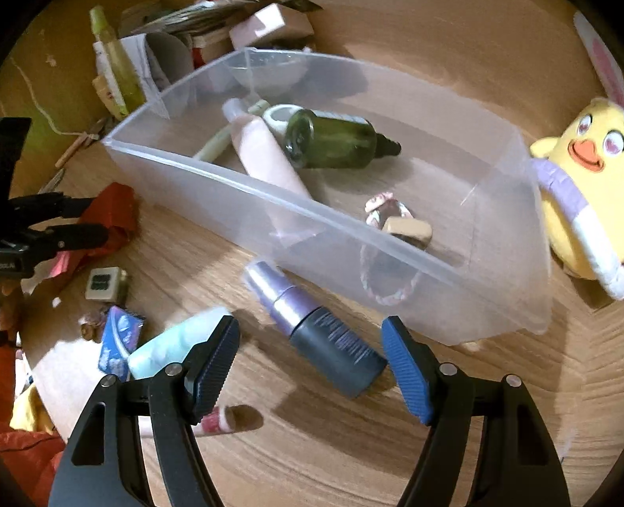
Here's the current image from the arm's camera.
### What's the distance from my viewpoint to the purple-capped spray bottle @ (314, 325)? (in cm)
The camera is 10.9 cm from the purple-capped spray bottle @ (314, 325).

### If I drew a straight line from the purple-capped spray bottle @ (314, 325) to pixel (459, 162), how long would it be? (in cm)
About 18.6 cm, straight-line.

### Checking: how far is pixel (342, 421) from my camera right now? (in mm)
Looks like 107 mm.

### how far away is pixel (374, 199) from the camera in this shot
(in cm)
Approximately 15.0 cm.

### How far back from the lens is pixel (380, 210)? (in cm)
Depth: 15.2 cm.

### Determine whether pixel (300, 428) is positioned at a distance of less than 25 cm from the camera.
yes

